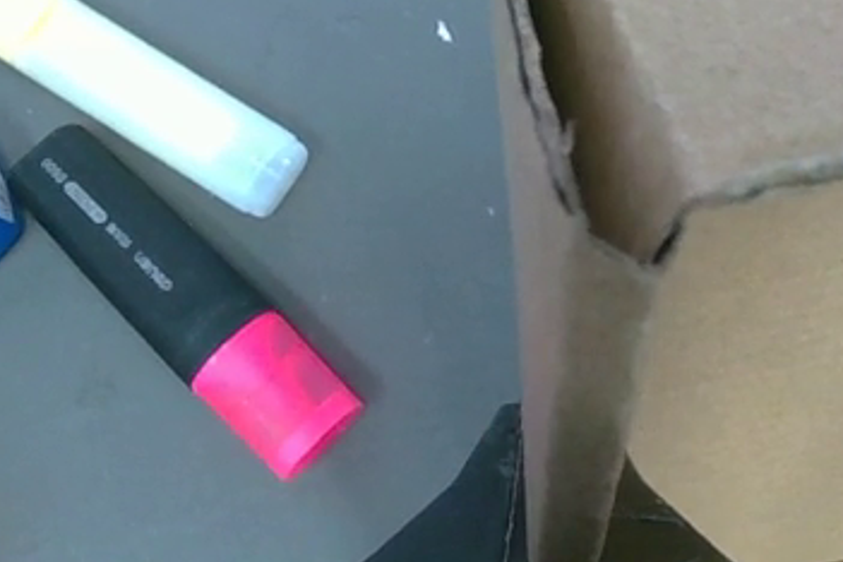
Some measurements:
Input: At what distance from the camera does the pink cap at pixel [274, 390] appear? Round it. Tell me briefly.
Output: I'd say 9 inches.
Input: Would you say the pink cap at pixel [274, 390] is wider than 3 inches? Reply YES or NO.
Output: NO
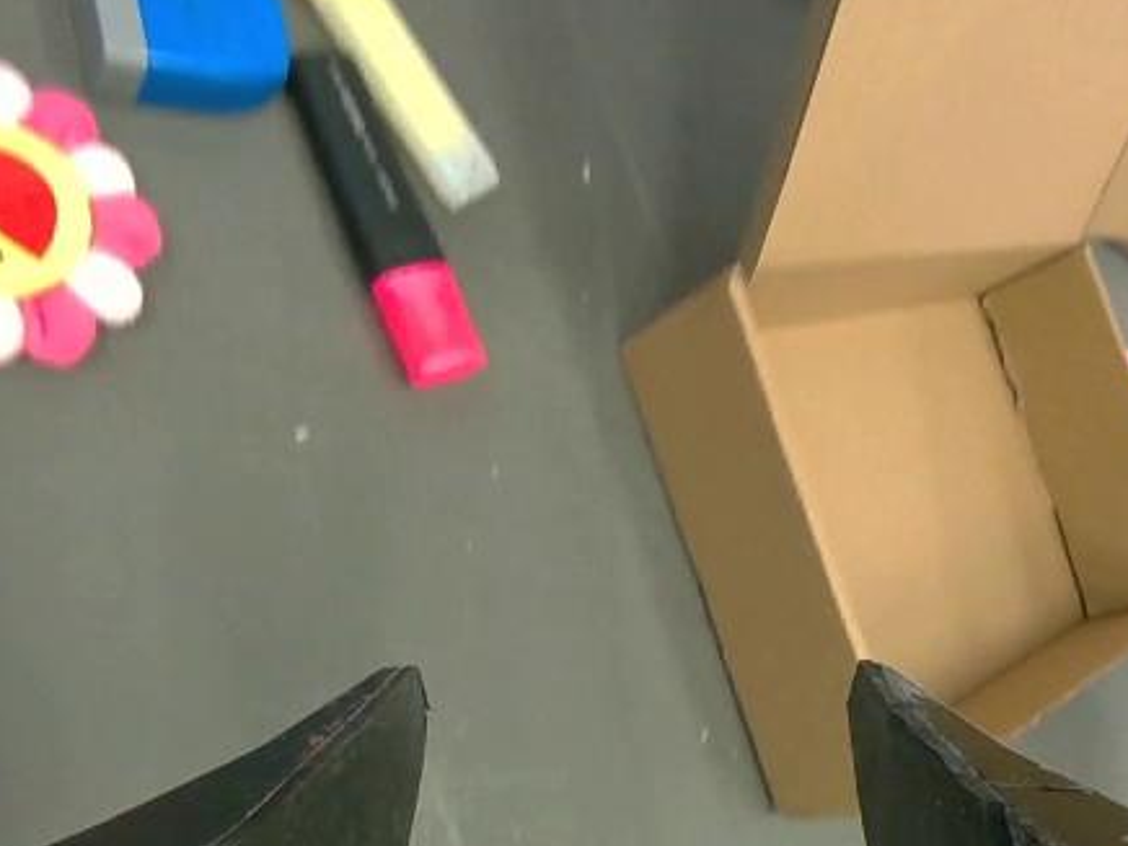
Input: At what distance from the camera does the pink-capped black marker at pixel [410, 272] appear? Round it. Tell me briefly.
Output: I'd say 12 inches.
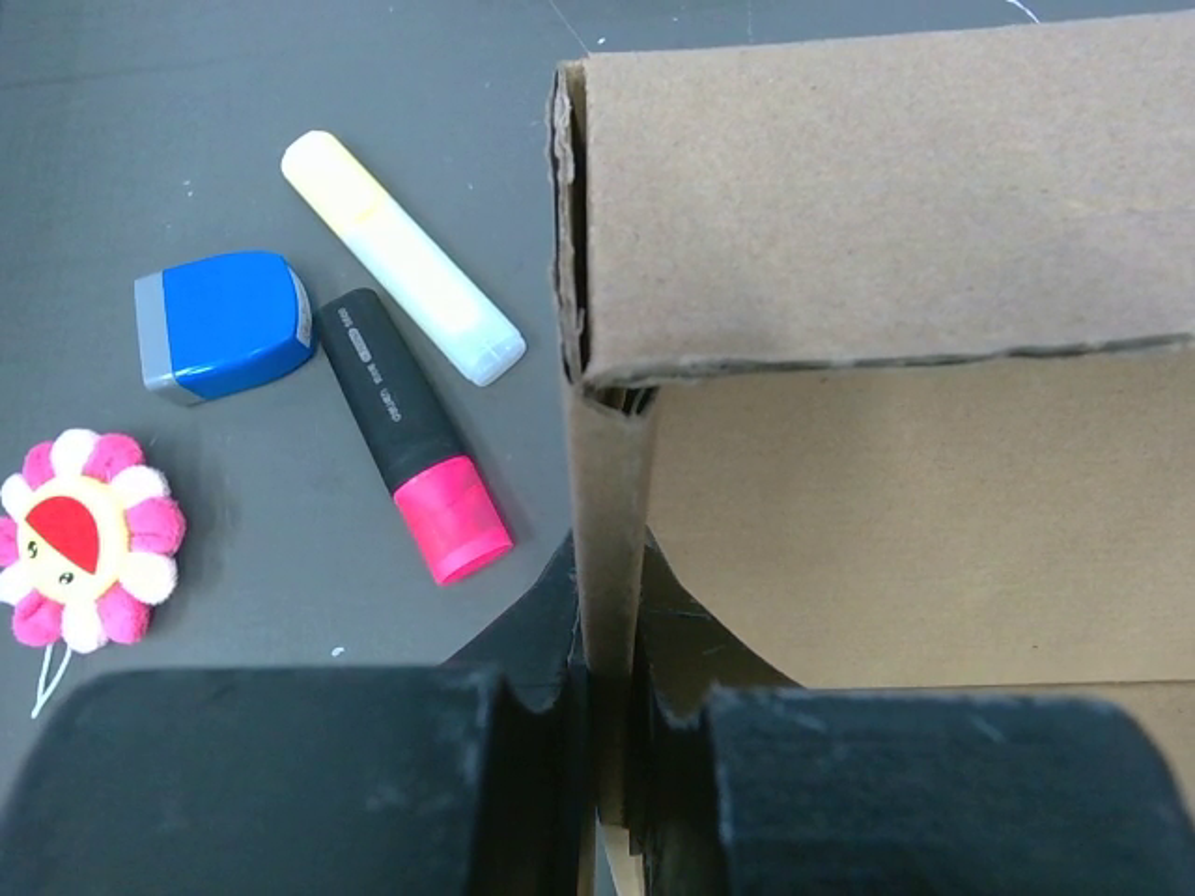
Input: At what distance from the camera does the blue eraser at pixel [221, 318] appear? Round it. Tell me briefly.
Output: I'd say 9 inches.
